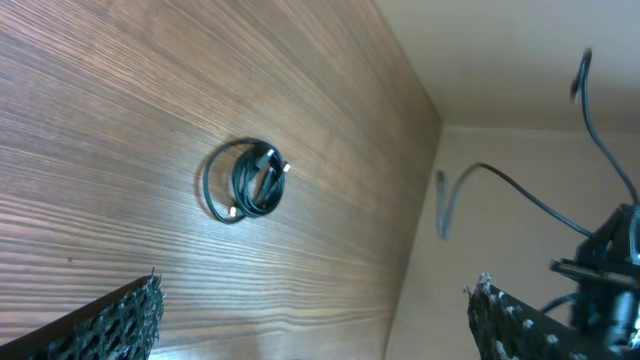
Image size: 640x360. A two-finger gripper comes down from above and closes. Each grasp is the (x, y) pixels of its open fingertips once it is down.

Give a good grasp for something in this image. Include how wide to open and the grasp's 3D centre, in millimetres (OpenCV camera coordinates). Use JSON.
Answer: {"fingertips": [[247, 223], [254, 193]], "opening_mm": 43, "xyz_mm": [-99, 39, 461]}

